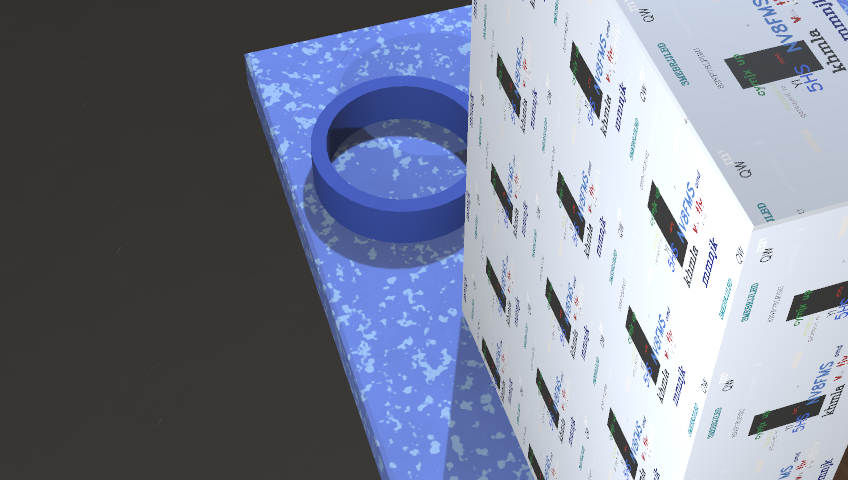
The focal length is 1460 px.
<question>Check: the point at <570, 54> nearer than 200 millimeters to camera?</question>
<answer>no</answer>
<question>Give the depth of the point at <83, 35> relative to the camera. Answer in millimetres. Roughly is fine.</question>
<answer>2100</answer>
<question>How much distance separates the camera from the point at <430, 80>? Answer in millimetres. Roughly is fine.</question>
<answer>749</answer>
